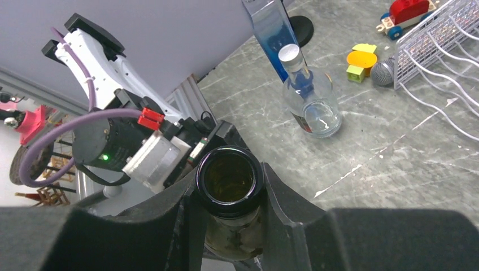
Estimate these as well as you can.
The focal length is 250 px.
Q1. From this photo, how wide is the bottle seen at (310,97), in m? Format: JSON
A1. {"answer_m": 0.087}

